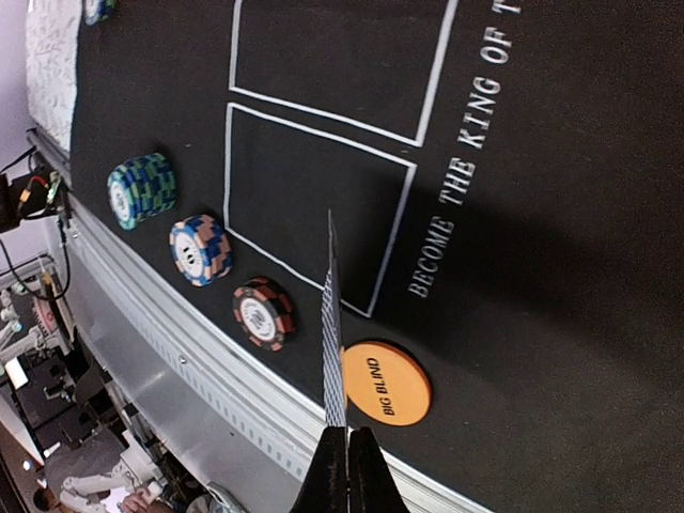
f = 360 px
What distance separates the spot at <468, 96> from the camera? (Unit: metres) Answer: 0.100
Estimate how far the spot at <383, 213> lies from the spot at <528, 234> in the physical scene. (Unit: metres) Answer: 0.053
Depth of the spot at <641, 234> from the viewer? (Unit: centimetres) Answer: 8.3
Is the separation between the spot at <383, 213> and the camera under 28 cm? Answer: Yes.
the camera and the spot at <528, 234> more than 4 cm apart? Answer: Yes.
